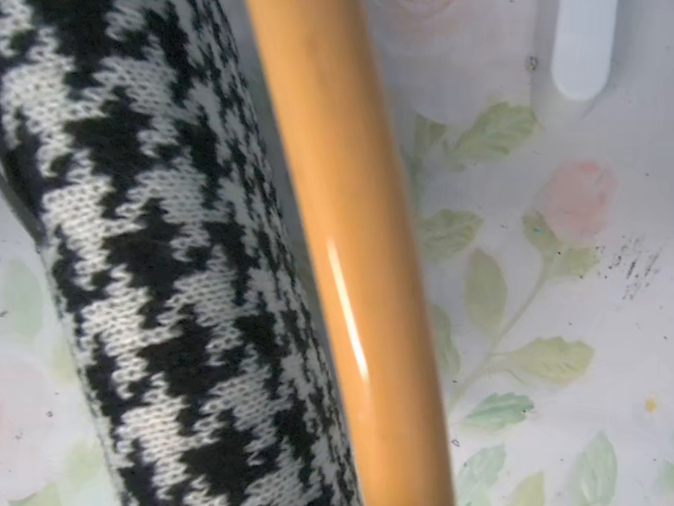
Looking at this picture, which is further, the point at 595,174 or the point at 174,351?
the point at 595,174

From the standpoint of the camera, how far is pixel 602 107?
0.315m

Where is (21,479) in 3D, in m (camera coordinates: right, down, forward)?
(-0.196, 0.135, 0.344)

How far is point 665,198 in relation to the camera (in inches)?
11.95

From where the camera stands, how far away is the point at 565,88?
0.904ft

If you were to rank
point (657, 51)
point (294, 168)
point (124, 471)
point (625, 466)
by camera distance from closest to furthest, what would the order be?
point (294, 168) < point (124, 471) < point (625, 466) < point (657, 51)

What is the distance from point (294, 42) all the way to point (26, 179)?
0.365ft

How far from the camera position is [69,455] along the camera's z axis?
0.341 meters

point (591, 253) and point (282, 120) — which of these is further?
point (591, 253)

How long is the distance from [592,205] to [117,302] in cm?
27.8

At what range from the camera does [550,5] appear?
0.299 m

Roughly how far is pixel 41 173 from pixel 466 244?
0.773 feet

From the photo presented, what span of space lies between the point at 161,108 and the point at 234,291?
0.150 feet

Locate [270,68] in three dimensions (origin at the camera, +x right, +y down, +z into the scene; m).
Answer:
(-0.005, -0.015, 0.051)

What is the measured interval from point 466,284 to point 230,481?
0.219 m

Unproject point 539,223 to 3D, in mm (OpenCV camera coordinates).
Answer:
(128, -17, 313)

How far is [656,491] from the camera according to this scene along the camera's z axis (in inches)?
11.17

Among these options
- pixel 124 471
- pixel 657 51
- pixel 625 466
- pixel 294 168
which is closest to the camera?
pixel 294 168

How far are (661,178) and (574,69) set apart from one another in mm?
93

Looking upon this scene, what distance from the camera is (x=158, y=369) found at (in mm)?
131

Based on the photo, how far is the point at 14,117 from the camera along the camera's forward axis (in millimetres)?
138

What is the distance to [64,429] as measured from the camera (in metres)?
0.342
